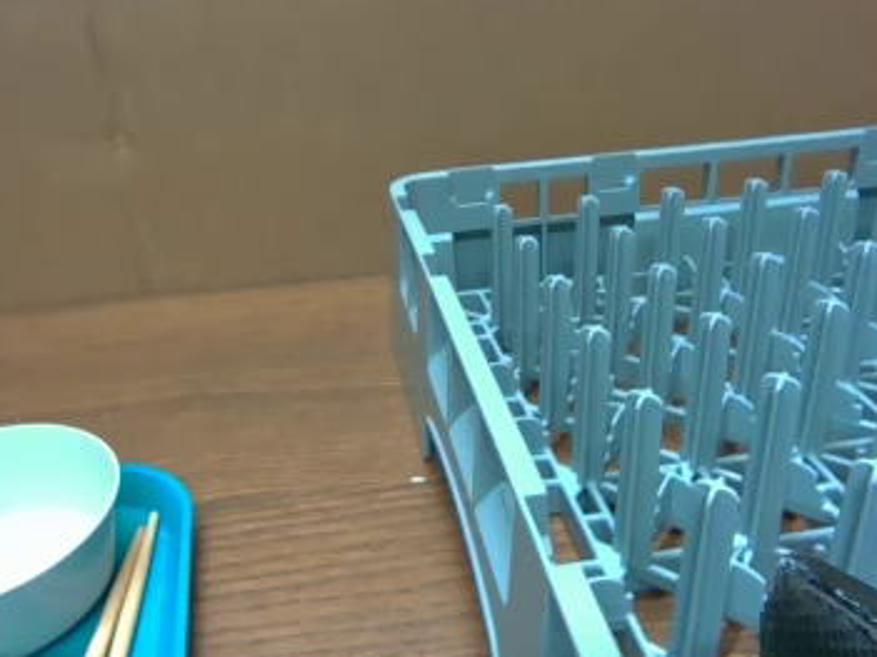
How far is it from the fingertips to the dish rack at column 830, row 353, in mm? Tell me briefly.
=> approx 318 mm
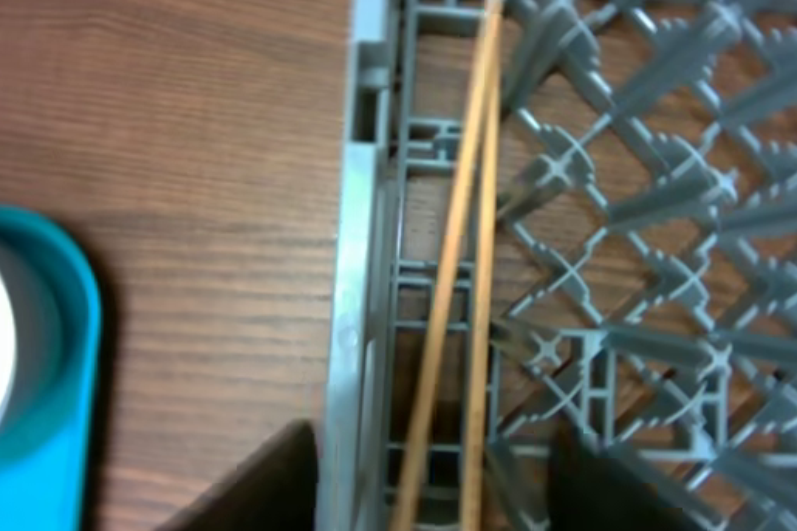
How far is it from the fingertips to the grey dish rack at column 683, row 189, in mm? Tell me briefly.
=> approx 127 mm
